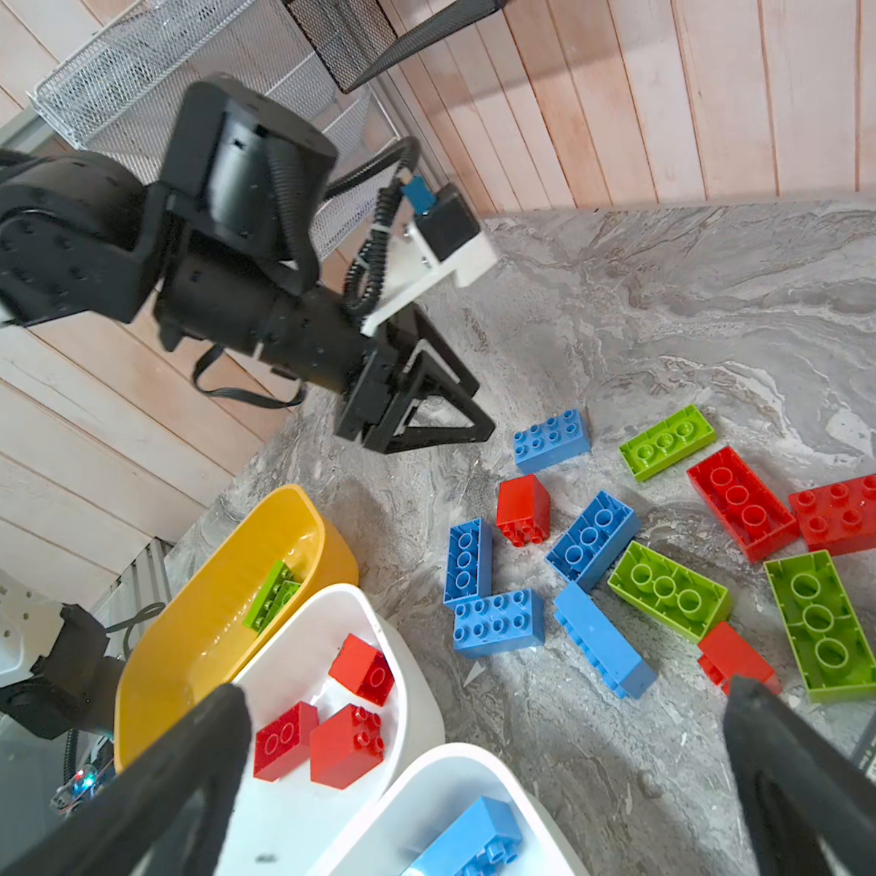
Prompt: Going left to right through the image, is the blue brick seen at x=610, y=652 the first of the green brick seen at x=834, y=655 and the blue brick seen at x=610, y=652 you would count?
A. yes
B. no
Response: A. yes

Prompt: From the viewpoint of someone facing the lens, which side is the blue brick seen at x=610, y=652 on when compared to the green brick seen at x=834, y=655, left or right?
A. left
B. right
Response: B. right

